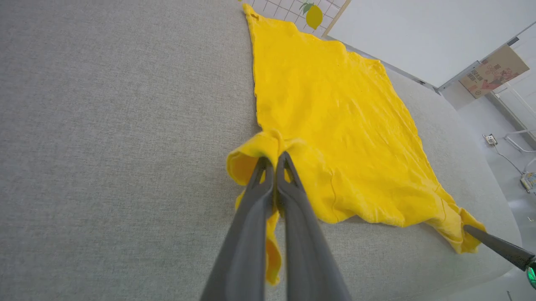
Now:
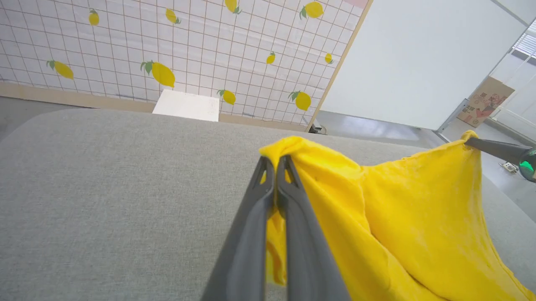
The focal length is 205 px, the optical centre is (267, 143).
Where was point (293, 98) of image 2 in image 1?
[304, 11]
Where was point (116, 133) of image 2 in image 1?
out of view
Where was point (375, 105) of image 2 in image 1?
[387, 44]
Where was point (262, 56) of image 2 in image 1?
out of view
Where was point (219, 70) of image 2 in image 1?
out of view
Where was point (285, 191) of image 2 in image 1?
on the gripper
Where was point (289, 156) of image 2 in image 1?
on the gripper
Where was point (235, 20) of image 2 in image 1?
out of view
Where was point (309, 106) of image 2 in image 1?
[319, 25]
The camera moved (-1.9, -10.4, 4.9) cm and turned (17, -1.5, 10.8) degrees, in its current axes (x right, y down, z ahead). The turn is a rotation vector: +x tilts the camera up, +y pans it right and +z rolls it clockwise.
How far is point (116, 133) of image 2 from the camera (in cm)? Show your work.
Match in image 1: out of view, so can't triangulate
Depth ≈ 30.2 cm
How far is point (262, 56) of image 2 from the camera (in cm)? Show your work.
Match in image 1: out of view, so can't triangulate
Depth ≈ 77.6 cm
